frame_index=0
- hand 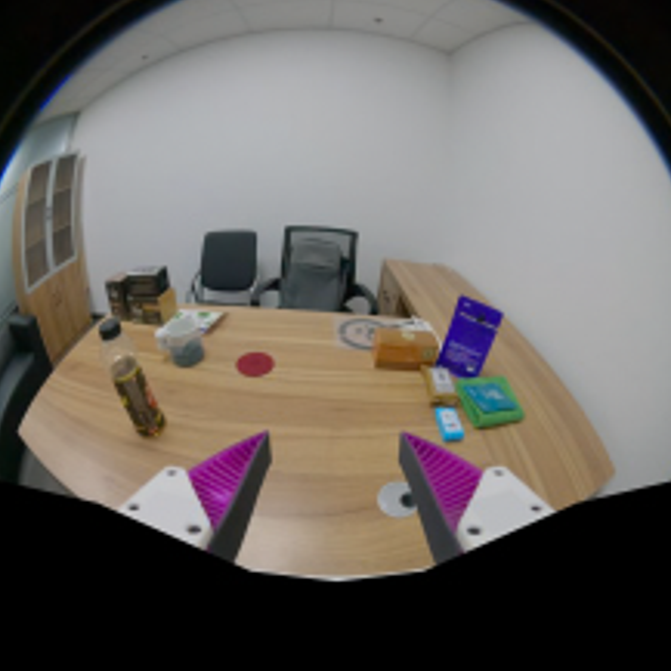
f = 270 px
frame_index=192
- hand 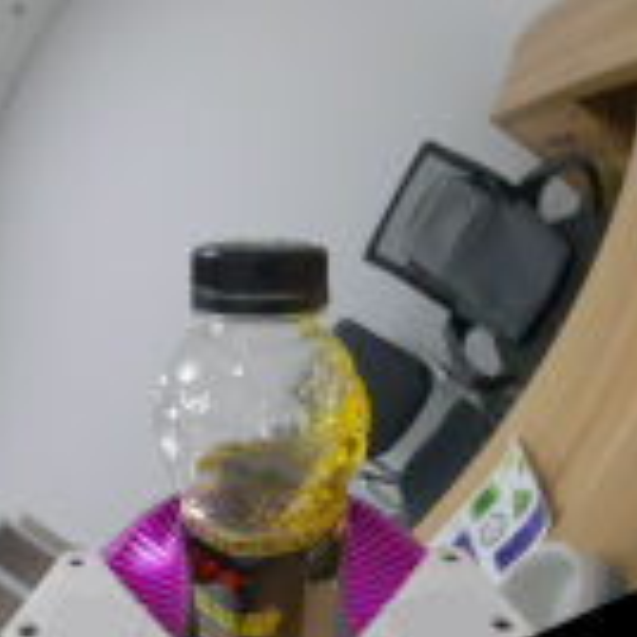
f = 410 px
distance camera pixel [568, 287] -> 0.913 meters.
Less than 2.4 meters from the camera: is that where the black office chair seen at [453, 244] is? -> Yes.
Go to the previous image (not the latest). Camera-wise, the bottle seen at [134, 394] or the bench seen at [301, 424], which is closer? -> The bottle.
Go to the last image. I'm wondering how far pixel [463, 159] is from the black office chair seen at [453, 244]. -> 0.287 meters.
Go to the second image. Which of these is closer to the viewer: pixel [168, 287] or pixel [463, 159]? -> Pixel [463, 159].
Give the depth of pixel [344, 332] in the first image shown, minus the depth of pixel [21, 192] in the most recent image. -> -0.624 meters.
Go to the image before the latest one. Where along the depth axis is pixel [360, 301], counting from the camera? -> 2.056 meters.
